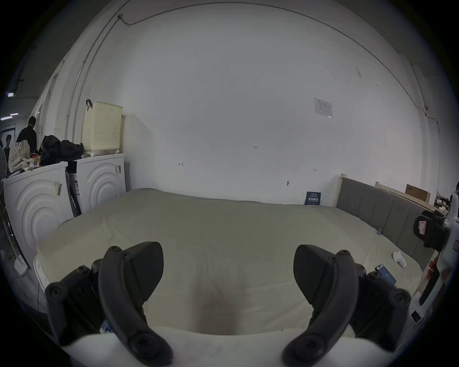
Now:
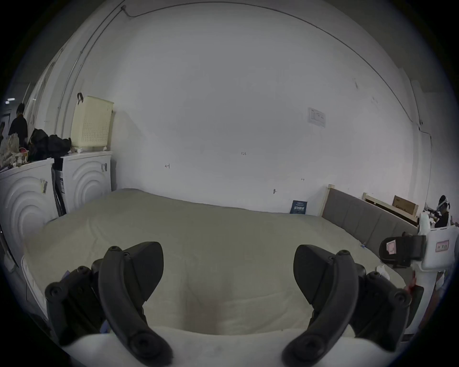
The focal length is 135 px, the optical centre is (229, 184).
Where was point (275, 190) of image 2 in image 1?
[288, 182]
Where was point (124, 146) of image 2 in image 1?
[137, 148]
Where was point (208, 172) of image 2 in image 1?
[221, 167]
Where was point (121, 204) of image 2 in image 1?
[136, 203]
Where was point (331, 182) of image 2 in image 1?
[343, 172]
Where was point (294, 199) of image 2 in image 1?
[307, 190]
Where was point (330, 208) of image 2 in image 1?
[344, 198]
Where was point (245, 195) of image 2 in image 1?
[259, 188]
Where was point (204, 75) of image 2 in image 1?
[210, 74]
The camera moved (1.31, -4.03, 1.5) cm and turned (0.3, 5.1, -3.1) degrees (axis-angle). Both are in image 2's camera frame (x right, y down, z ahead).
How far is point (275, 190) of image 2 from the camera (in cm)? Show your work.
In image 1: (288, 182)
Lens distortion: small
With the camera's turn undone = (288, 182) rotated by (-0.3, -5.1, 3.1) degrees = (274, 186)
Disparity in y = 186 - 190 = -4 px, too small to triangulate
Depth by eye ~ 119.9 cm
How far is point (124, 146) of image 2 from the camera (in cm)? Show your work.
In image 1: (137, 148)
Lens distortion: too large to triangulate
Depth by eye ~ 105.6 cm
